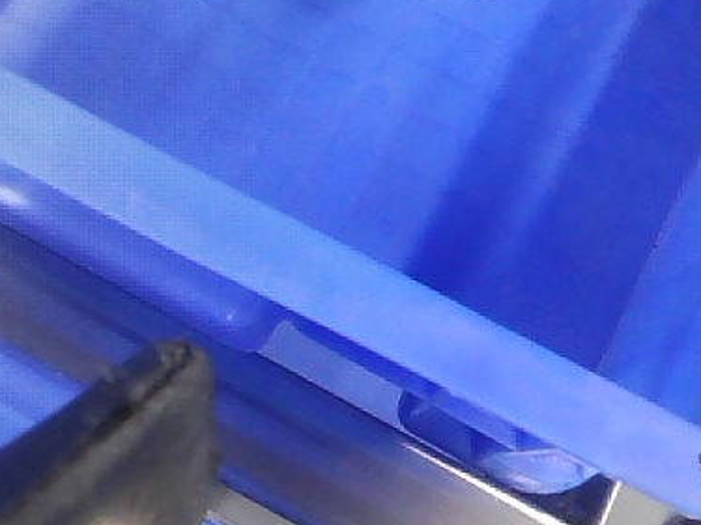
Prompt: How far is the box @ (414, 322) from the end effector fingertips? A rough figure will do. Answer in a sentence.
Response: The Euclidean distance from the gripper fingertips to the box @ (414, 322) is 5 cm.

